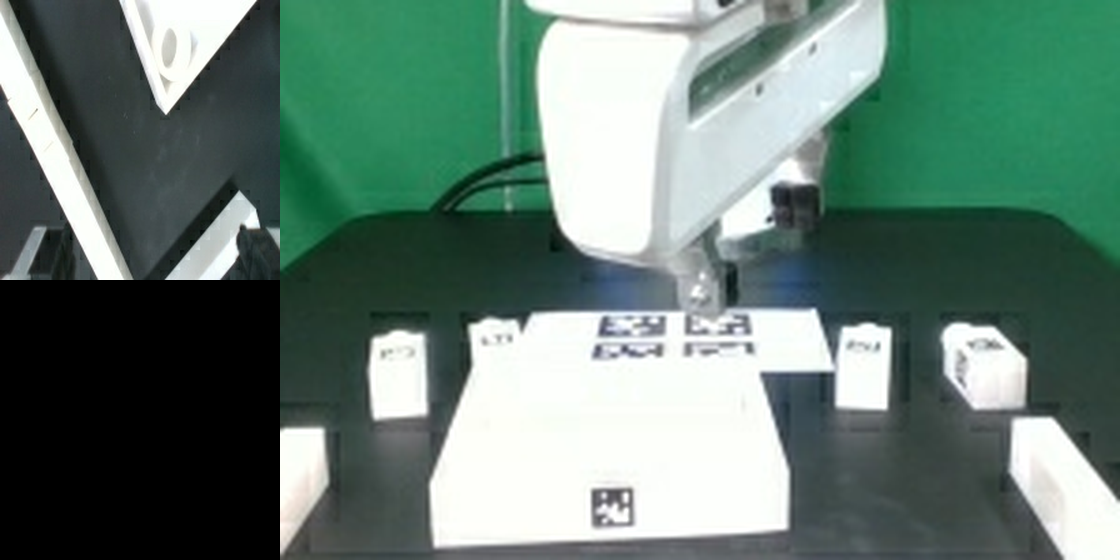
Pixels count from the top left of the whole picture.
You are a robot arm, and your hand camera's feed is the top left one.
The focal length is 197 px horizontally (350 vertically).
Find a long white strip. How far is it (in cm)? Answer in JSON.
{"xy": [50, 138], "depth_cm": 16.9}
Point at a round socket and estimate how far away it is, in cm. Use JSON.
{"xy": [169, 50], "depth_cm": 20.2}
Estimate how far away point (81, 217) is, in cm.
18.6
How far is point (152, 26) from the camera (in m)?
0.198
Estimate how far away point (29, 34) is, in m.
0.180
